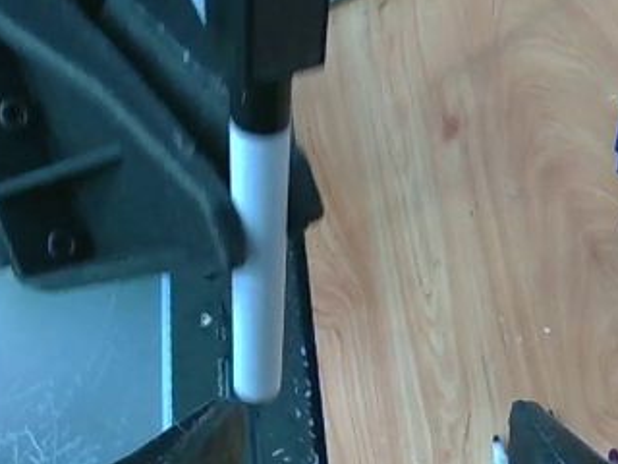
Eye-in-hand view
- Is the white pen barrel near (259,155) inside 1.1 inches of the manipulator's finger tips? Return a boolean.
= false
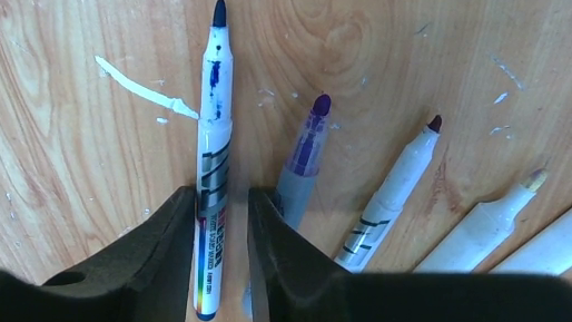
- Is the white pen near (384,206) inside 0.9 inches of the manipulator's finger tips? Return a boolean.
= false
